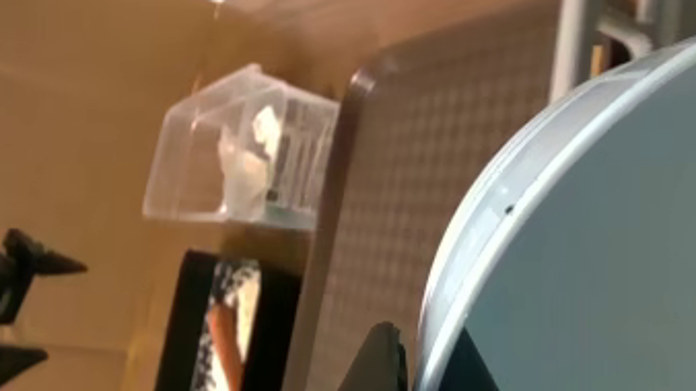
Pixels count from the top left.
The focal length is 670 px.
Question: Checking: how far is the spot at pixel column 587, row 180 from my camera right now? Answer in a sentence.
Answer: From the lens, the spot at pixel column 587, row 180 is about 0.113 m away.

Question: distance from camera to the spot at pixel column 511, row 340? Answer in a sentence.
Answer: The camera sees the spot at pixel column 511, row 340 at a depth of 0.121 m.

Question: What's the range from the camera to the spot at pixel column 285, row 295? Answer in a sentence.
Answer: The spot at pixel column 285, row 295 sits 0.603 m from the camera.

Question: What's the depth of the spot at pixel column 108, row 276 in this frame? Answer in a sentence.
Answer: Looking through the camera, the spot at pixel column 108, row 276 is about 1.099 m away.

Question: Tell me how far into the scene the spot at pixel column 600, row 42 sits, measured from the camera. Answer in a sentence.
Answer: The spot at pixel column 600, row 42 appears at a camera distance of 0.234 m.

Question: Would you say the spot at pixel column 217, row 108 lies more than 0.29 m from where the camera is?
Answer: yes

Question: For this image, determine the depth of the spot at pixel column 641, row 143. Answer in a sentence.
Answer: The distance from the camera to the spot at pixel column 641, row 143 is 0.111 m.

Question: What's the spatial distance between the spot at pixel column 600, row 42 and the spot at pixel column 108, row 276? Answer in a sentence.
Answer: Measured in 3D, the distance from the spot at pixel column 600, row 42 to the spot at pixel column 108, row 276 is 1.000 m.

